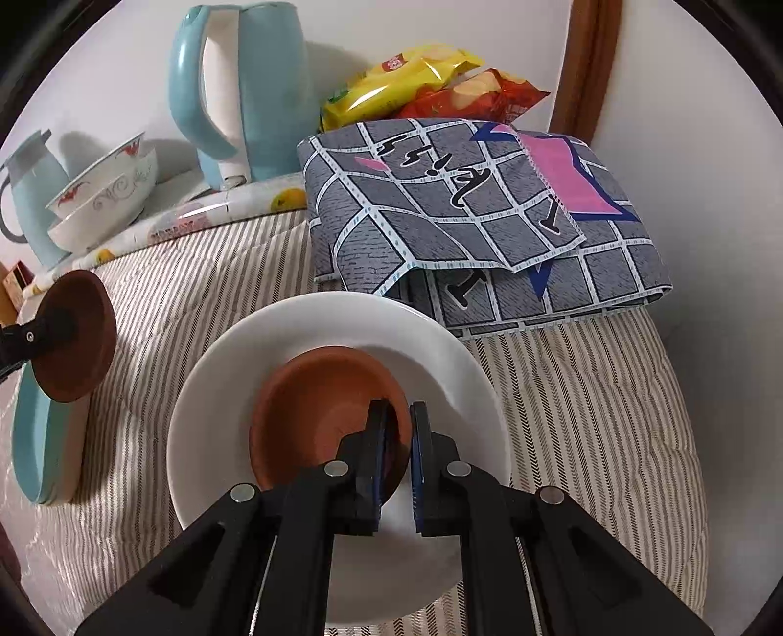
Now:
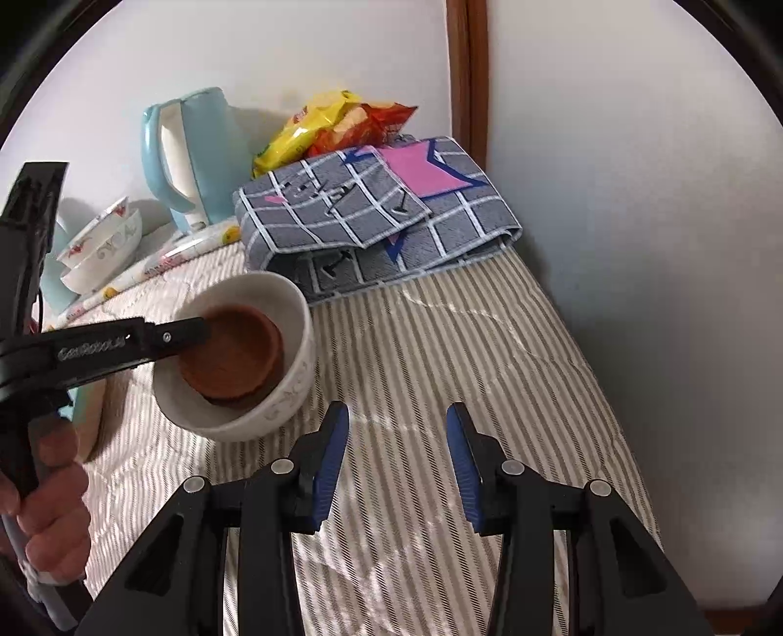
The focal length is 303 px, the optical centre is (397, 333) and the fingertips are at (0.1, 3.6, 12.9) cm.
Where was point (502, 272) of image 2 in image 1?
[640, 332]
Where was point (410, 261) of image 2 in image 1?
[558, 302]
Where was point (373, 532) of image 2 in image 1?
out of view
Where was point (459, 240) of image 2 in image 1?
[616, 289]
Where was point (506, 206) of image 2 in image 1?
[658, 257]
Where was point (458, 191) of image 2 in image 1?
[610, 219]
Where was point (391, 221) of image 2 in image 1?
[543, 241]
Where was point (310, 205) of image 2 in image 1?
[427, 185]
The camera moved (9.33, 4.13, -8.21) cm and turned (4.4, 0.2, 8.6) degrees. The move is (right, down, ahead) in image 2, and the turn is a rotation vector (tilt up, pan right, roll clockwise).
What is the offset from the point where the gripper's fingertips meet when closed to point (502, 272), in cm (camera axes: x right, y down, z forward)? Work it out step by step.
Match in image 1: (640, 332)
Lens distortion: too large to triangulate
Depth by eye: about 26.5 cm
Right of the camera: about 9.8 cm
Down from the camera: about -5.6 cm
Offset = (right, down, depth) - fingertips = (9.8, -5.6, 26.5) - (0.1, 3.6, 12.9) = (9.7, -9.2, 13.6) cm
Is that point where the fingertips would close? no
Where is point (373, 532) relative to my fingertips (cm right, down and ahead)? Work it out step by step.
Match in image 1: out of view, so can't triangulate
Depth by eye: about 15.0 cm
Right of the camera: about -1.4 cm
Down from the camera: about 11.7 cm
Offset = (right, down, depth) - fingertips = (-1.4, 11.7, 15.0) - (0.1, 3.6, 12.9) = (-1.5, 8.1, 2.1) cm
Is that point where the fingertips would close? no
